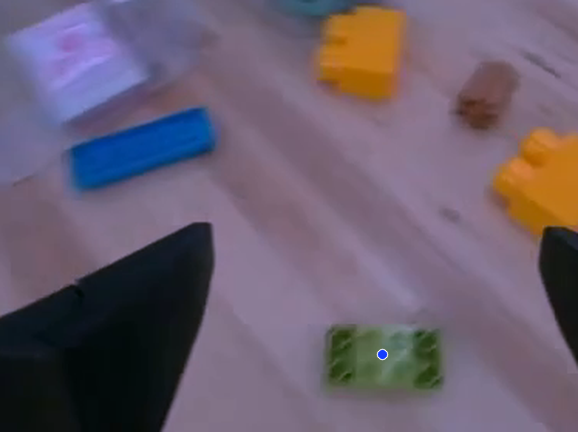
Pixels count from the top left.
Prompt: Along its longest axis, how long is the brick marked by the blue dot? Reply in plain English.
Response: I'd put the brick marked by the blue dot at 0.064 m.

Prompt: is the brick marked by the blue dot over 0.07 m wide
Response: no

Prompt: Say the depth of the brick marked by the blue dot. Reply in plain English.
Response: Depth: 0.271 m.

